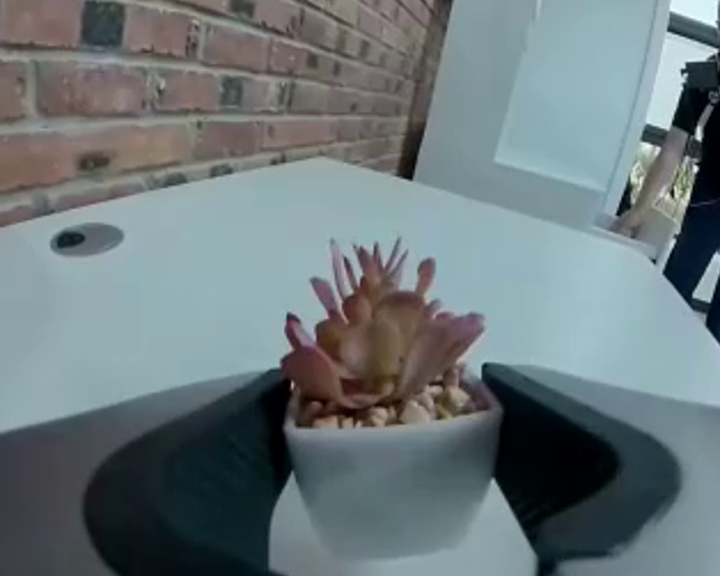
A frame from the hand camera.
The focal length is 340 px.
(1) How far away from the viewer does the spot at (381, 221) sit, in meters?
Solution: Approximately 0.399m.
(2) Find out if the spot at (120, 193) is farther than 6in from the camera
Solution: Yes.
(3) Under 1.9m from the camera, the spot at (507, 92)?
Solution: Yes.
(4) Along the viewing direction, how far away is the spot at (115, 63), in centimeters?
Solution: Estimated at 24.2cm.
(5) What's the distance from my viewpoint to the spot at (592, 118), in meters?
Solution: Somewhere near 1.655m.
